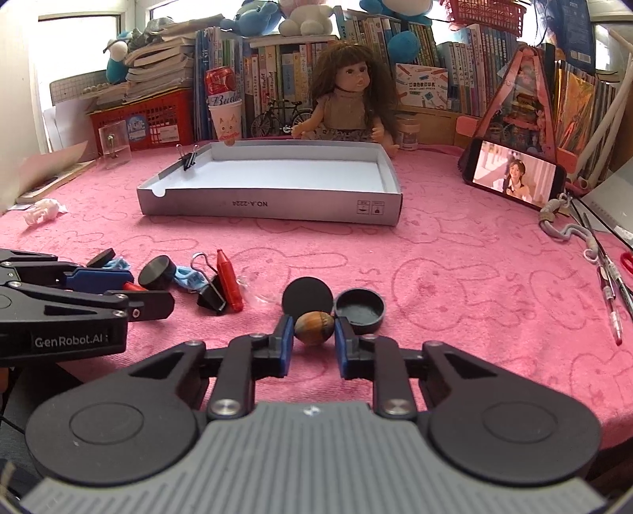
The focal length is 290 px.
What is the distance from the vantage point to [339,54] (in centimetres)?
45.0

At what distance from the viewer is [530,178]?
13.55 inches

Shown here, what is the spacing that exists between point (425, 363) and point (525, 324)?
0.15 meters

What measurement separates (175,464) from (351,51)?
1.908 ft

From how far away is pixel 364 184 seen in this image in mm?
387

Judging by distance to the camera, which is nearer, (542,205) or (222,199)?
(222,199)

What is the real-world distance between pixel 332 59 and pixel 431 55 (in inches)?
10.83

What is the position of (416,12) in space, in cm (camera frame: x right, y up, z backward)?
(25.3, 58.3, -50.5)

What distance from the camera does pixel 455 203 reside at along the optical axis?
0.35 m

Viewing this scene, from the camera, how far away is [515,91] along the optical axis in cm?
32.5

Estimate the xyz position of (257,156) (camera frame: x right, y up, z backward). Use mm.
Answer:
(-96, 167, -492)

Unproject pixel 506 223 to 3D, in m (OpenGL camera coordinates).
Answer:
(0.236, 0.035, -0.303)

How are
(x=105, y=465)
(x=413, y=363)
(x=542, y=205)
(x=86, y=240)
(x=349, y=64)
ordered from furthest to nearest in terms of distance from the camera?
(x=349, y=64) > (x=542, y=205) > (x=86, y=240) > (x=413, y=363) > (x=105, y=465)

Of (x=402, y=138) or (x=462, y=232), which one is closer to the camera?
(x=462, y=232)

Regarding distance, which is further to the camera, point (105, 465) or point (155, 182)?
point (155, 182)

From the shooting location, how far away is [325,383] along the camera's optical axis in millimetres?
151

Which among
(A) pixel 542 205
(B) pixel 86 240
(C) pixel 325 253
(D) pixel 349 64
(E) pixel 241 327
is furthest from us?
(D) pixel 349 64

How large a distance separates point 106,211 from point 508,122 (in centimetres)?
62.8

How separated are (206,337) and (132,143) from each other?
2.558ft

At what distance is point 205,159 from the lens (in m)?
0.47

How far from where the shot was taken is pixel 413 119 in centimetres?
53.6

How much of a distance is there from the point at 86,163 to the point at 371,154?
0.71 meters

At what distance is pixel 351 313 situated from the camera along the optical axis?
0.19m
